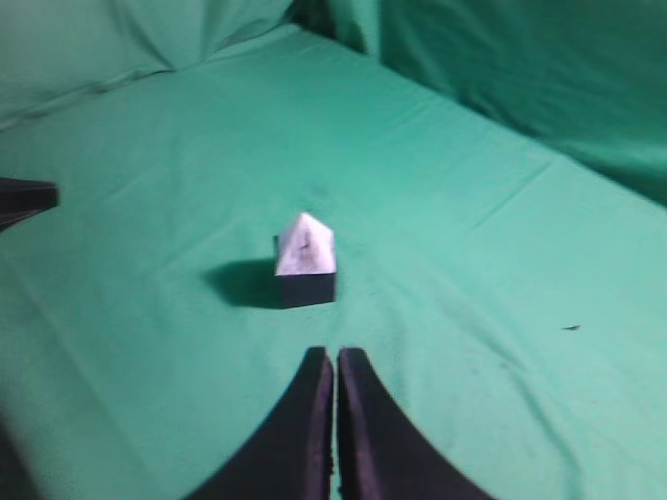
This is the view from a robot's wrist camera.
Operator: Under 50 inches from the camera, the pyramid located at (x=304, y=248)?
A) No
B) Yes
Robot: B
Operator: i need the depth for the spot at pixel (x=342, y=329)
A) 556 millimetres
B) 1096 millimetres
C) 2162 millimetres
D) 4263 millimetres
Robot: A
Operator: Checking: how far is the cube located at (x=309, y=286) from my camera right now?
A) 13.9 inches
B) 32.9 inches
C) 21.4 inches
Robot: C
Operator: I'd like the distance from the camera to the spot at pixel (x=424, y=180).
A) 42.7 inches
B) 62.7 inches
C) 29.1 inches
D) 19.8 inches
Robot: C
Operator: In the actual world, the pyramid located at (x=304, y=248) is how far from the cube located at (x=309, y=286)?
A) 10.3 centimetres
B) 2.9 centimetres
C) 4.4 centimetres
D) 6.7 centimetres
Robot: C
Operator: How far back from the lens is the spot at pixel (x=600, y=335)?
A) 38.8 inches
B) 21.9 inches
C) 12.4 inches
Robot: B
